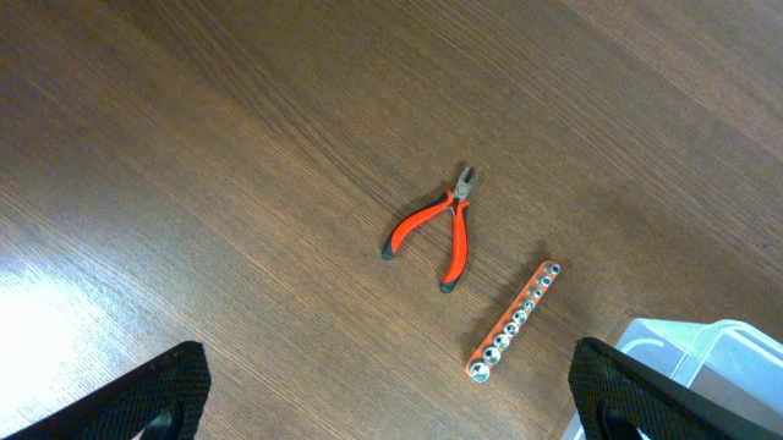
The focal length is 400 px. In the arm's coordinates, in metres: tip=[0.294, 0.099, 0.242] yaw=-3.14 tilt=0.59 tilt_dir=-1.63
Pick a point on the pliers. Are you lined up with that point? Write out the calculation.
Pliers: at (453, 202)
Spot straight below the gripper: (379, 297)
Offset right in the image ≈ 0.064 m
Offset up in the image ≈ 0.084 m
Image right, in the arm's axes = (cos(yaw), sin(yaw)) = (cos(-3.14), sin(-3.14)) = (-1.000, -0.002)
Image up, in the arm's axes = (-sin(yaw), cos(yaw)) = (0.002, -1.000)
Move = offset right * image right + offset up * image up = 0.064 * (-1.000, -0.002) + 0.084 * (0.002, -1.000) = (-0.064, -0.084) m
New position = tip + move = (0.294, 0.099) + (-0.064, -0.084) = (0.230, 0.015) m
Length of the move = sqrt((-0.064)^2 + (-0.084)^2) = 0.106 m
Lined up (within 0.02 m)? 0.106 >= 0.02, so no
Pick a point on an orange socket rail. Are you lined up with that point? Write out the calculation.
Orange socket rail: at (487, 355)
Spot straight below the gripper: (379, 297)
Offset right in the image ≈ 0.091 m
Offset up in the image ≈ -0.046 m
Image right, in the arm's axes = (cos(yaw), sin(yaw)) = (cos(-3.14), sin(-3.14)) = (-1.000, -0.002)
Image up, in the arm's axes = (-sin(yaw), cos(yaw)) = (0.002, -1.000)
Move = offset right * image right + offset up * image up = 0.091 * (-1.000, -0.002) + (-0.046) * (0.002, -1.000) = (-0.091, 0.046) m
New position = tip + move = (0.294, 0.099) + (-0.091, 0.046) = (0.203, 0.145) m
Length of the move = sqrt((-0.091)^2 + 0.046^2) = 0.102 m
Lined up (within 0.02 m)? 0.102 >= 0.02, so no
